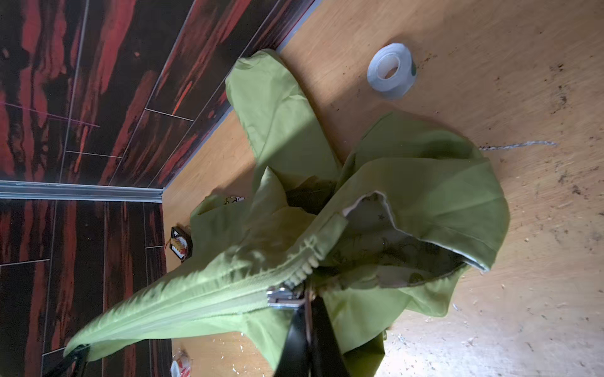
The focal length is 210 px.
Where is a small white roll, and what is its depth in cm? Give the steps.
Pixel: (393, 58)
Edge pixels: (375, 54), (411, 86)
Apparent size = √((411 − 375)² + (86 − 54)²) = 48 px
Actual size ≈ 5.9 cm
Depth = focal length × actual size / apparent size = 210 × 5.9 / 48 = 25.8 cm
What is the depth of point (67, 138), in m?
0.503
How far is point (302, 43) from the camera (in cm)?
39.3
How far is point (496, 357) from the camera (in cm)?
20.3
